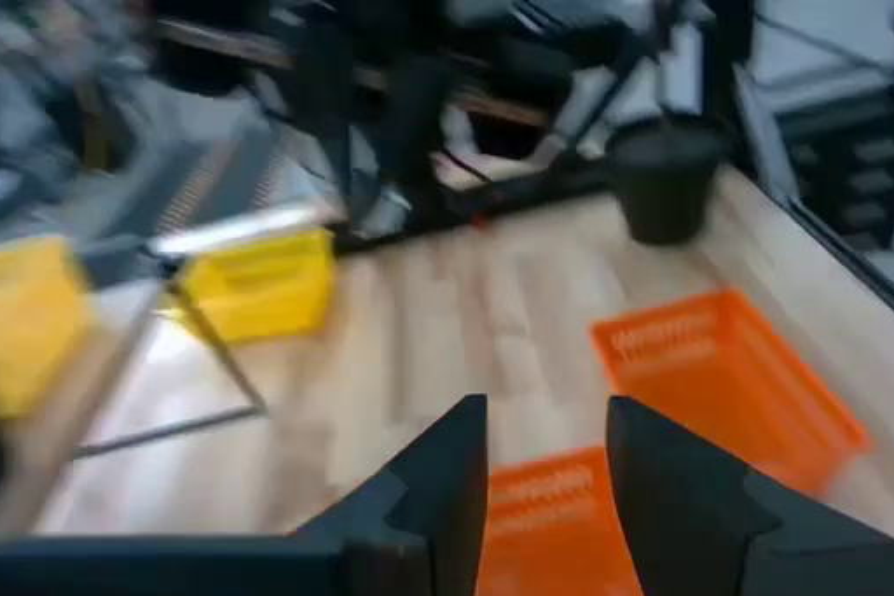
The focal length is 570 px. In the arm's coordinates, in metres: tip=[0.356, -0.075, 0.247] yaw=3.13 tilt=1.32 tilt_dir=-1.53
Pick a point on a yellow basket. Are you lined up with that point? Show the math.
Yellow basket: pixel (13, 311)
Going straight down, the gripper lands: below the image
Gap right in the image ~ -0.315 m
Gap up in the image ~ 0.197 m
Image right, in the arm's axes = (cos(yaw), sin(yaw)) = (cos(3.13), sin(3.13)) = (-1.000, 0.012)
Image up, in the arm's axes = (-sin(yaw), cos(yaw)) = (-0.012, -1.000)
Move = gap right * image right + gap up * image up = -0.315 * (-1.000, 0.012) + 0.197 * (-0.012, -1.000) = (0.313, -0.201) m
Target = tip + move = (0.356, -0.075) + (0.313, -0.201) = (0.669, -0.276) m
Distance to move = sqrt(0.313**2 + (-0.201)**2) = 0.372 m
Lined up (within 0.02 m)? 0.372 >= 0.02, so no
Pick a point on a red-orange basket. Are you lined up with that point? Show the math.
Red-orange basket: pixel (695, 357)
Going straight down, the gripper lands: below the image
Gap right in the image ~ 0.111 m
Gap up in the image ~ 0.288 m
Image right, in the arm's axes = (cos(yaw), sin(yaw)) = (cos(3.13), sin(3.13)) = (-1.000, 0.012)
Image up, in the arm's axes = (-sin(yaw), cos(yaw)) = (-0.012, -1.000)
Move = gap right * image right + gap up * image up = 0.111 * (-1.000, 0.012) + 0.288 * (-0.012, -1.000) = (-0.114, -0.287) m
Target = tip + move = (0.356, -0.075) + (-0.114, -0.287) = (0.242, -0.362) m
Distance to move = sqrt((-0.114)**2 + (-0.287)**2) = 0.309 m
Lined up (within 0.02 m)? 0.309 >= 0.02, so no
